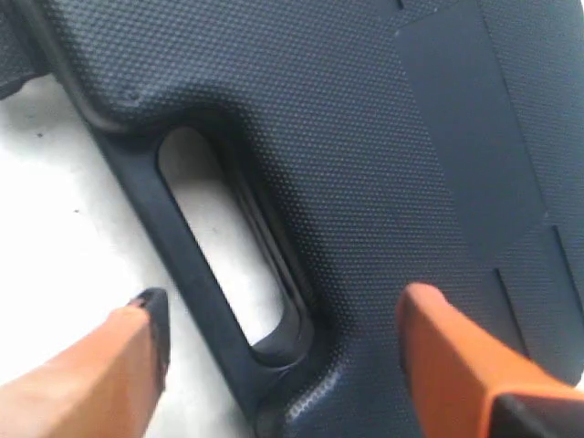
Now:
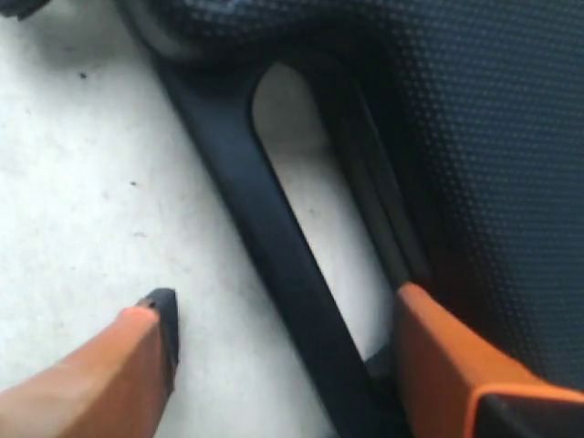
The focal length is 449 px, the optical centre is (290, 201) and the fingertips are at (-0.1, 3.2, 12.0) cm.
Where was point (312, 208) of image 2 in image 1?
[214, 226]
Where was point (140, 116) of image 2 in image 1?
[81, 162]
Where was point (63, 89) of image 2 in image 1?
[25, 145]
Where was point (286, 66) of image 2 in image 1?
[183, 127]
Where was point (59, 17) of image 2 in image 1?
[24, 95]
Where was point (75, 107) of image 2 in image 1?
[34, 157]
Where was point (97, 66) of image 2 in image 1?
[50, 127]
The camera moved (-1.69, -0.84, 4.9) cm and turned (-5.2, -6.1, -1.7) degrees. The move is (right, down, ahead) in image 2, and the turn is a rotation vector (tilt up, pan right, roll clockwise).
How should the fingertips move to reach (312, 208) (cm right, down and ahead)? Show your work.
Same point in image 1: (214, 226)
Lens distortion: small
Corrected for the turn = (214, 226) rotated by (5.2, 6.1, 1.7) degrees = (262, 184)
Parallax in x = 262 - 312 = -50 px
Pixels from centre = 262 - 290 = -28 px
Depth = (focal length * move right - pixels from centre * move ahead) / parallax = (449 * (-1.69) - (-28) * 4.9) / (-50) = (-758.81 - (-137.2)) / (-50) = -621.61 / (-50) = 12.4 cm
Right of the camera = (x - centre x) * depth / focal length = (312 - 290) * 12.4 / 449 = 0.6 cm
Down from the camera = (y - centre y) * depth / focal length = (208 - 201) * 12.4 / 449 = 0.2 cm
From the fingertips = (right, down, depth) - fingertips = (0.6, 0.2, 12.4) - (-0.1, 3.2, 12.0) = (0.7, -3.0, 0.4) cm
Would the fingertips close on that exact spot? no
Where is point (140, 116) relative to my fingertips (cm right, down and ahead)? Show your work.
Same point in image 1: (81, 162)
Lens distortion: small
Corrected for the turn = (81, 162) rotated by (5.2, 6.1, 1.7) degrees = (136, 118)
Parallax in x = 136 - 140 = -4 px, too small to triangulate
Depth: about 11.2 cm
Right of the camera = (x - centre x) * depth / focal length = (140 - 290) * 11.2 / 449 = -3.7 cm
Down from the camera = (y - centre y) * depth / focal length = (116 - 201) * 11.2 / 449 = -2.1 cm
From the fingertips = (right, down, depth) - fingertips = (-3.7, -2.1, 11.2) - (-0.1, 3.2, 12.0) = (-3.6, -5.3, -0.8) cm
Would the fingertips close on that exact spot? no
